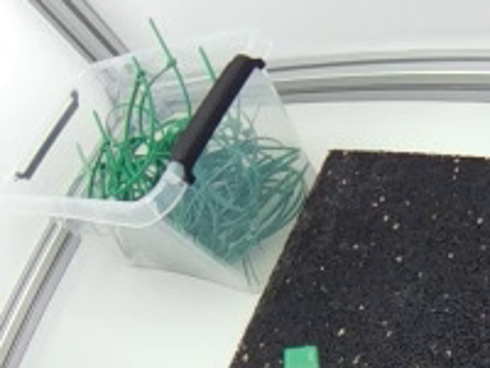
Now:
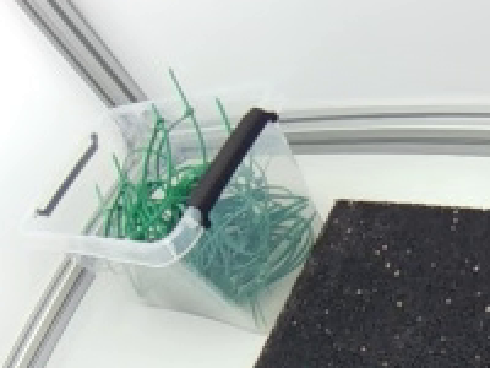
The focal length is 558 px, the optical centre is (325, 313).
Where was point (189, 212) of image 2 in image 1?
[172, 167]
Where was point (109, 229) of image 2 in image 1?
[92, 189]
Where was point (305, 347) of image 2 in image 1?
[299, 306]
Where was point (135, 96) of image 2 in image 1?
[116, 49]
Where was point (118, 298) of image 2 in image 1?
[105, 260]
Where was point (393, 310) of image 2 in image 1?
[392, 265]
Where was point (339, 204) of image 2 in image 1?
[333, 155]
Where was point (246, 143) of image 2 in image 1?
[230, 93]
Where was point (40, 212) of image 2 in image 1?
[20, 175]
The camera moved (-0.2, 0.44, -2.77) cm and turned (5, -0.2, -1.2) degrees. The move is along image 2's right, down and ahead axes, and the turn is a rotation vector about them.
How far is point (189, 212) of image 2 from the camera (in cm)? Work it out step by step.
In image 1: (172, 167)
Lens distortion: too large to triangulate
Depth ≈ 39.8 cm
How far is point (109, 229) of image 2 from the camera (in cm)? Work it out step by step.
In image 1: (92, 189)
Lens distortion: too large to triangulate
Depth ≈ 59.1 cm
